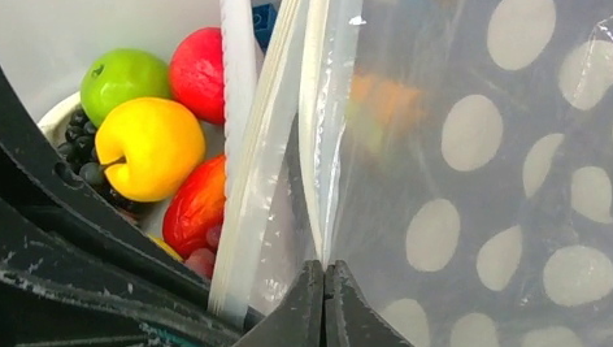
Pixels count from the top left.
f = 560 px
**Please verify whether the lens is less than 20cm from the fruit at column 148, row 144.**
no

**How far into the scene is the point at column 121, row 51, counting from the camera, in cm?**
47.2

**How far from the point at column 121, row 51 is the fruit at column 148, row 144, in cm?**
11.6

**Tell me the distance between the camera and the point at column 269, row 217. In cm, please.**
15.9

